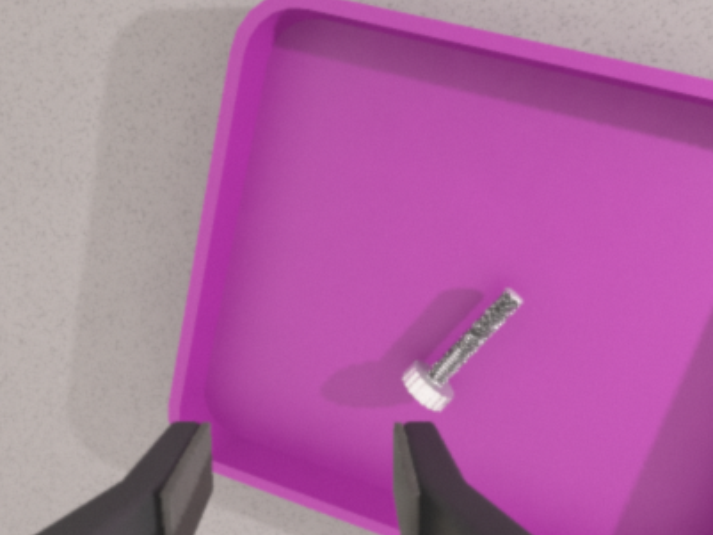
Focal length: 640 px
depth of pixel (144, 57) (inches) ... 12.1
depth of the tray at (457, 210) (inches) ... 11.4
depth of the bolt at (434, 377) (inches) ... 11.4
depth of pixel (363, 36) (inches) ... 11.1
depth of pixel (480, 159) (inches) ... 11.1
depth of pixel (660, 272) (inches) ... 10.9
farther from viewpoint pixel (34, 482) vs pixel (233, 55) ... pixel (34, 482)
